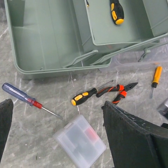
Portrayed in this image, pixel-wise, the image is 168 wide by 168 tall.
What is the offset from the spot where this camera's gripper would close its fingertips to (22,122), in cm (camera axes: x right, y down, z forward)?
(-11.9, 7.3, 19.5)

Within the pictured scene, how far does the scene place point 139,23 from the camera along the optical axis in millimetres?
388

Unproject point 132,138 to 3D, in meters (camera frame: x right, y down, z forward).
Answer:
(0.027, 0.030, 0.088)

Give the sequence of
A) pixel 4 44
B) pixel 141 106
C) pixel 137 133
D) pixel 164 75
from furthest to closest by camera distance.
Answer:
pixel 164 75, pixel 141 106, pixel 4 44, pixel 137 133

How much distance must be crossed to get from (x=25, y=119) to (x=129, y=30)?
32.6cm

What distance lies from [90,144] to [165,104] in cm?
18.3

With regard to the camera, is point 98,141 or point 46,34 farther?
point 46,34

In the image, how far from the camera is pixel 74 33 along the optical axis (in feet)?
1.504

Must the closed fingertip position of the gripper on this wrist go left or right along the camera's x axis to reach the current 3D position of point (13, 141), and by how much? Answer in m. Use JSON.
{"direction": "left", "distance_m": 0.135}

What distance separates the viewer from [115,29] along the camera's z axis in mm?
358

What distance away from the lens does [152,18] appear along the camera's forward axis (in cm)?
31.0

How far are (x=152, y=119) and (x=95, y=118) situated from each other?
0.693ft

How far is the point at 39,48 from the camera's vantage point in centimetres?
39.9

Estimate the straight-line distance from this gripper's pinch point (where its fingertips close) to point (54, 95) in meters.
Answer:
0.250

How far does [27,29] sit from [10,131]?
268 millimetres

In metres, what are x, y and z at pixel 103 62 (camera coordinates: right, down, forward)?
(0.045, -0.050, 0.363)

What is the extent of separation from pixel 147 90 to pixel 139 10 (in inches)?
10.44

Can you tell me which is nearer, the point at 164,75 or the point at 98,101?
the point at 98,101

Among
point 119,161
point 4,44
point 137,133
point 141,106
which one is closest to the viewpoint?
point 137,133

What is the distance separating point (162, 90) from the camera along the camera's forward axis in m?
0.572

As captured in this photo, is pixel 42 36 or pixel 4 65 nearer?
pixel 4 65

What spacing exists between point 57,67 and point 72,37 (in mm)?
109

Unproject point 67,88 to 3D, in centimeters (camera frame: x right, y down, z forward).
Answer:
(-4.7, 1.2, 41.1)

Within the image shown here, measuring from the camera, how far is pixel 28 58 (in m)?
0.380

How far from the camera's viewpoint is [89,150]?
357 mm

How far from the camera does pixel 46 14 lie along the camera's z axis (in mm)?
431

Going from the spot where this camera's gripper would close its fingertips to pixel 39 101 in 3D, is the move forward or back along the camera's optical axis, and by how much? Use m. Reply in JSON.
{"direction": "forward", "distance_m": 0.224}
